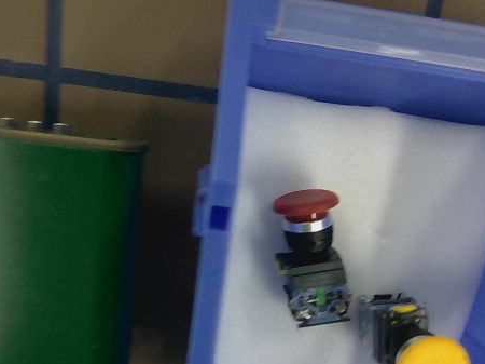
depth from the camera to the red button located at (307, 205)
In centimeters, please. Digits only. 28.4
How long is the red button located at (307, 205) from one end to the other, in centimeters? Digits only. 3.6
